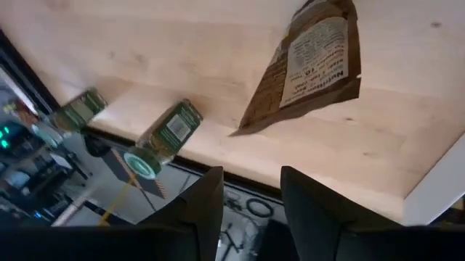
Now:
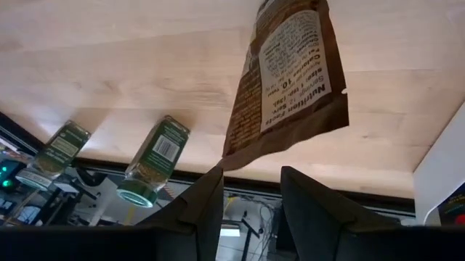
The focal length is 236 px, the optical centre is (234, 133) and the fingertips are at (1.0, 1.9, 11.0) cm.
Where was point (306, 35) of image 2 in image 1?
[335, 35]
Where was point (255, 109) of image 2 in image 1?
[277, 91]
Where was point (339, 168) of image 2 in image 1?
[336, 182]
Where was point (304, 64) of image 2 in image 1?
[328, 56]
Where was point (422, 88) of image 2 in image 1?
[425, 115]
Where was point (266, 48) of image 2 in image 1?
[296, 43]
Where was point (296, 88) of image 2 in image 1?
[318, 75]
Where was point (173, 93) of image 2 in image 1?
[196, 78]
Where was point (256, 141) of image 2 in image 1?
[274, 114]
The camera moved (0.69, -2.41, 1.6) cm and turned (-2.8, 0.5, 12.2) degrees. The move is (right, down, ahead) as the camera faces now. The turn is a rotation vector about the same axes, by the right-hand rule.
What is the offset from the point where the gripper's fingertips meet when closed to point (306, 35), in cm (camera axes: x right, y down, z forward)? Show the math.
Match in image 1: (335, 35)
Lens distortion: small
With the camera's turn undone = (335, 35) rotated by (2.8, -0.5, -12.2) degrees = (310, 2)
Shift in y = 2 - 35 = -33 px
Pixels from centre = 2 - 133 = -131 px
Depth = (focal length * move down - pixels from centre * move ahead) / shift = (236 * (-2.41) - (-131) * 1.6) / (-33) = (-568.76 - (-209.6)) / (-33) = -359.16 / (-33) = 10.9 cm
Right of the camera = (x - centre x) * depth / focal length = (306 - 234) * 10.9 / 236 = 3.3 cm
Down from the camera = (y - centre y) * depth / focal length = (35 - 133) * 10.9 / 236 = -4.5 cm
Offset = (right, down, depth) - fingertips = (3.3, -4.5, 10.9) - (1.0, 1.9, 11.0) = (2.3, -6.4, -0.1) cm
Between the fingers? no
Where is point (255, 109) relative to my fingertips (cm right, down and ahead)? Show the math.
Match in image 1: (277, 91)
Lens distortion: small
With the camera's turn undone = (277, 91) rotated by (2.8, -0.5, -12.2) degrees = (264, 71)
Shift in y = 71 - 109 = -38 px
Pixels from centre = 71 - 133 = -62 px
Depth = (focal length * move down - pixels from centre * move ahead) / shift = (236 * (-2.41) - (-62) * 1.6) / (-38) = (-568.76 - (-99.2)) / (-38) = -469.56 / (-38) = 12.4 cm
Right of the camera = (x - centre x) * depth / focal length = (255 - 234) * 12.4 / 236 = 1.1 cm
Down from the camera = (y - centre y) * depth / focal length = (109 - 133) * 12.4 / 236 = -1.3 cm
Offset = (right, down, depth) - fingertips = (1.1, -1.3, 12.4) - (1.0, 1.9, 11.0) = (0.1, -3.2, 1.4) cm
Between the fingers? no
